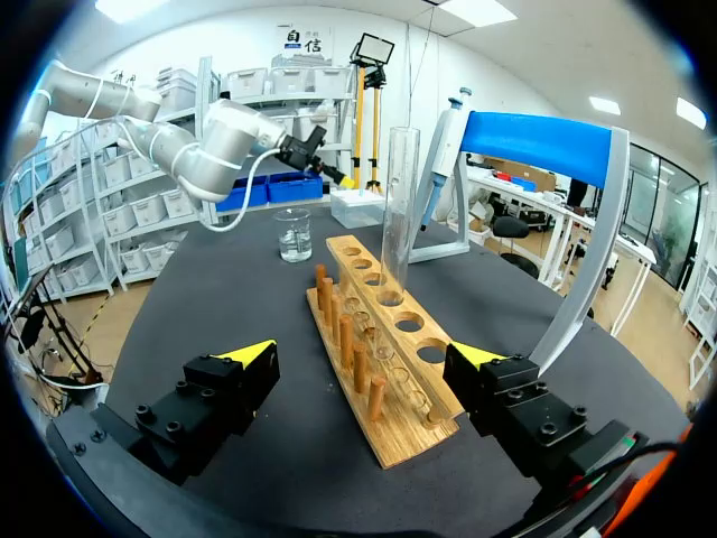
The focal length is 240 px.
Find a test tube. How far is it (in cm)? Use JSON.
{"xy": [404, 140], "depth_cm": 12.7}
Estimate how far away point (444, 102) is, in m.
2.317
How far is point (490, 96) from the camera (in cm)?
246.9
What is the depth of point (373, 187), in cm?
202.5
